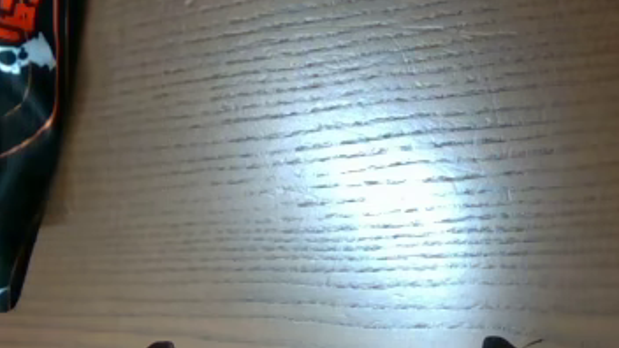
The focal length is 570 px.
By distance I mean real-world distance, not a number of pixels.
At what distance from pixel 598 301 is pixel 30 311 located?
0.228 metres

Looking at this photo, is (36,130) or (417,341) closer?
(36,130)

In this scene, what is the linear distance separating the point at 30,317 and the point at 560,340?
218mm

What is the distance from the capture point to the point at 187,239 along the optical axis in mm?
209

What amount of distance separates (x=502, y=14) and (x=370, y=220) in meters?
0.076

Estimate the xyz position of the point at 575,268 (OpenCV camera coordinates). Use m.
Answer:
(0.086, 0.030, 0.180)

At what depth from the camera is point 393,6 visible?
151 mm

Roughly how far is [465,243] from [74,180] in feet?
0.452

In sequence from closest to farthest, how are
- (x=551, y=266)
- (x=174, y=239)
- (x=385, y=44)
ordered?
1. (x=385, y=44)
2. (x=551, y=266)
3. (x=174, y=239)

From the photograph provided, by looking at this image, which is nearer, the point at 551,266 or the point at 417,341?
the point at 551,266

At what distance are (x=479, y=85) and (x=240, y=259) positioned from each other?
10.5 cm

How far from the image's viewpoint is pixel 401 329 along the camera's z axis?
0.689 feet

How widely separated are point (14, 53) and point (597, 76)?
0.540 ft

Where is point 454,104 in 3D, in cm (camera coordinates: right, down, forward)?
(4.1, -2.0, 16.1)

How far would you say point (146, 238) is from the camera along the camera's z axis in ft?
0.701

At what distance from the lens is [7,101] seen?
0.177 meters

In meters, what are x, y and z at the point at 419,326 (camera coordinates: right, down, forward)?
(0.040, 0.056, 0.208)

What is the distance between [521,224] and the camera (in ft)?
0.579

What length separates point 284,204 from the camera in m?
0.192

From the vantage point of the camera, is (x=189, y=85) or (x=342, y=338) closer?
(x=189, y=85)

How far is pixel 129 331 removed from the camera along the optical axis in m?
0.244

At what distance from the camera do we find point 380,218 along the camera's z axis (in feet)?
0.612

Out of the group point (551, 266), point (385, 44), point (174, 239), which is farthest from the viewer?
point (174, 239)
